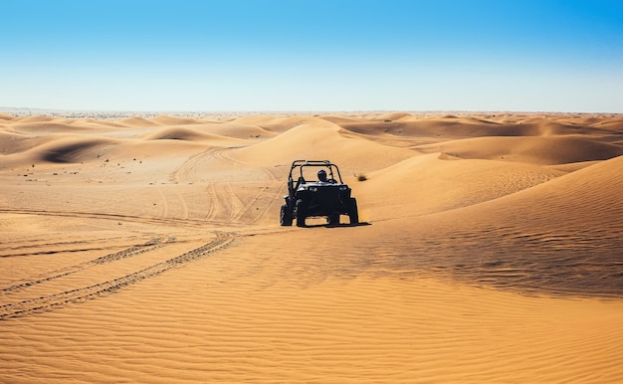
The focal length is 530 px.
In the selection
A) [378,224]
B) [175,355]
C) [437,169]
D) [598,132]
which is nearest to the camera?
[175,355]

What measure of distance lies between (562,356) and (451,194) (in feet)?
49.2

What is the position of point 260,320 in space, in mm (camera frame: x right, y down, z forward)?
(-640, 1609, 6680)

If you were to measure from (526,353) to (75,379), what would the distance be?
433 centimetres

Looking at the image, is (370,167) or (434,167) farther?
(370,167)

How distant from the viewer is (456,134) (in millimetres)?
67875

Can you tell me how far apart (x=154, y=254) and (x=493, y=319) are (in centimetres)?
666

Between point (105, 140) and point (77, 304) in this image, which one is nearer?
point (77, 304)

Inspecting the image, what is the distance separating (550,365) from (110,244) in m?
9.41

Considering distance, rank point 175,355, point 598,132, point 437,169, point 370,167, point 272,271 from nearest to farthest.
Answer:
point 175,355
point 272,271
point 437,169
point 370,167
point 598,132

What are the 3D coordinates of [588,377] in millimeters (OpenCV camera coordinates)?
(2263, 1515, 4367)

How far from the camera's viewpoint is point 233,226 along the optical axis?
15.5m

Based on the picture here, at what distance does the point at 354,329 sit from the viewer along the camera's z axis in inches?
248

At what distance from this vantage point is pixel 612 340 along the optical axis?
5.18m

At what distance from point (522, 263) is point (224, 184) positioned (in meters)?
18.0

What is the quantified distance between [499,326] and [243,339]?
3.02 meters

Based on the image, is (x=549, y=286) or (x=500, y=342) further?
(x=549, y=286)

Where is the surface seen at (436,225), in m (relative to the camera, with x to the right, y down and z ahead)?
(2.91, 0.78, 12.45)

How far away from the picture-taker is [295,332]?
6.26 metres

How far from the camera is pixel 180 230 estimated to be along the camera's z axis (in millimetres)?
14344

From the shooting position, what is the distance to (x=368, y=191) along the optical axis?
2311 cm

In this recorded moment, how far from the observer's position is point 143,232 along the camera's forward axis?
44.9 ft

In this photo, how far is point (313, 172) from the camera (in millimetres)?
30359
